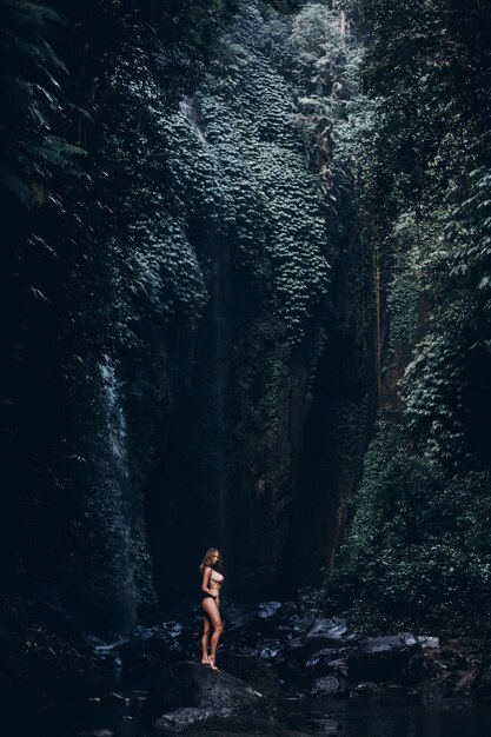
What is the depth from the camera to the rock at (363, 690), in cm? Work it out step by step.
Edges: (351, 688), (376, 691)
Physical size across the line of sight ~ 35.4 cm
Size in the image = sqrt((376 - 351)**2 + (691 - 688)**2) = 25 px
Focal length ~ 920 px
Depth = focal length * physical size / size in the image = 920 * 35.4 / 25 = 1302.7 cm
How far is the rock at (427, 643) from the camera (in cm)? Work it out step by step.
Edges: (417, 642), (439, 642)
Physical size across the line of sight ~ 34.0 cm
Size in the image = 439 - 417 = 22 px
Depth = focal length * physical size / size in the image = 920 * 34.0 / 22 = 1421.8 cm
